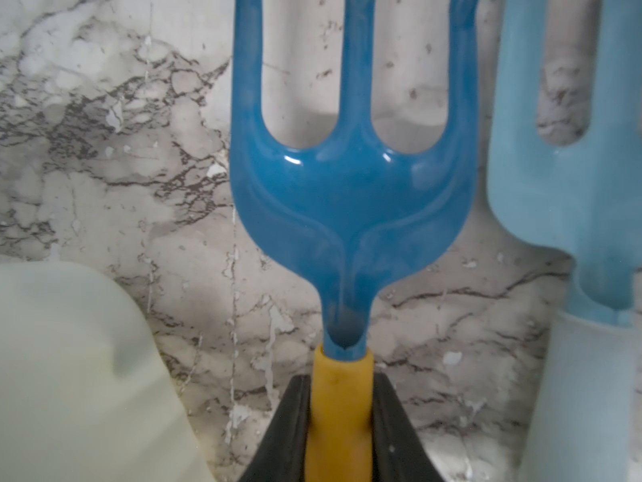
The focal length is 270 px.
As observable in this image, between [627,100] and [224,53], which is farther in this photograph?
[224,53]

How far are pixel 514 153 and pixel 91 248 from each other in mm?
161

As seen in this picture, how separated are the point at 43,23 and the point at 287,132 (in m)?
0.111

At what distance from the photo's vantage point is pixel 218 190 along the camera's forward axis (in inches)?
4.12

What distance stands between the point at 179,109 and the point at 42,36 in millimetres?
67

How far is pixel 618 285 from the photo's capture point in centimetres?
7.0

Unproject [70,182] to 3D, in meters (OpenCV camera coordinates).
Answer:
(-0.105, -0.023, 0.117)

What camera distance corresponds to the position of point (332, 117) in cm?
9.4

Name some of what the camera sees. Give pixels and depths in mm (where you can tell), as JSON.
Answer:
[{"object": "blue three-tined fork", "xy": [353, 199]}, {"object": "light-blue fork", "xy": [607, 208], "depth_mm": 72}]

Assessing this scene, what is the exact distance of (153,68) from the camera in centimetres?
10.6

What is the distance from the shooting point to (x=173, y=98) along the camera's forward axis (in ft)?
0.346

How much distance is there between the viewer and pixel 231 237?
0.105 m

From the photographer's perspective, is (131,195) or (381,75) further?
(131,195)

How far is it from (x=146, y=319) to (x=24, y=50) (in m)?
0.115

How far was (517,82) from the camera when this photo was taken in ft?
0.259

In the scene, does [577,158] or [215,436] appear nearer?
[577,158]

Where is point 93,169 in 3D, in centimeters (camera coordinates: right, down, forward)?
(-9.3, -2.7, 11.4)

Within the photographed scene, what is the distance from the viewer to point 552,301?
0.278 feet
